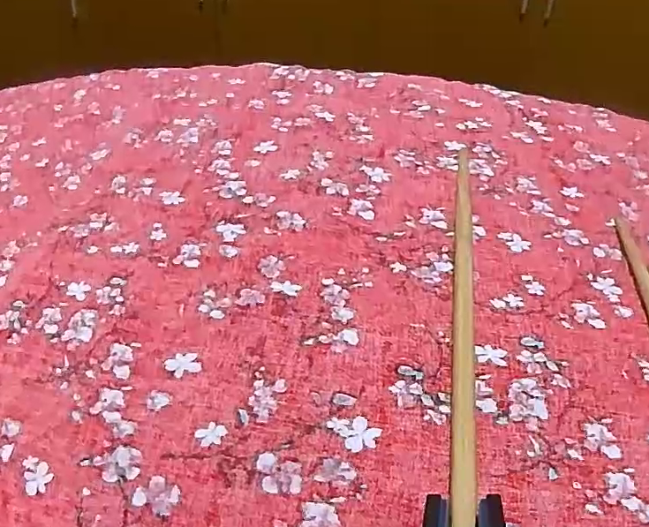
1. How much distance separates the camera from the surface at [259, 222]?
Approx. 212 millimeters.
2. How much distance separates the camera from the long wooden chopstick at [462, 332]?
Approx. 159 millimeters.
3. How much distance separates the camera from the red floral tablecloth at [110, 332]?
Approx. 170 millimeters.
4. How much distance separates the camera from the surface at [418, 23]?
Approx. 1205 millimeters.
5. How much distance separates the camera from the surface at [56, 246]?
Approx. 208 millimeters.
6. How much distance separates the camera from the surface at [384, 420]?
Approx. 140 millimeters.
